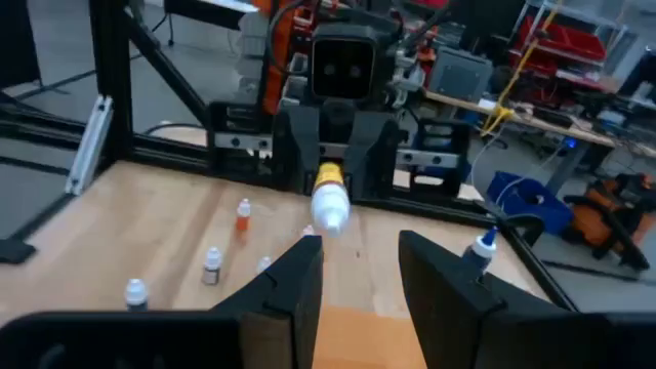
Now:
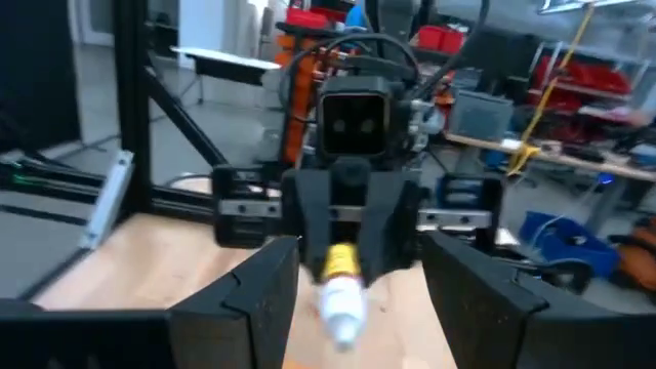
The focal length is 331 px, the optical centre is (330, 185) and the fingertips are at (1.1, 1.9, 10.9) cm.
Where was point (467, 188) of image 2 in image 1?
[441, 133]
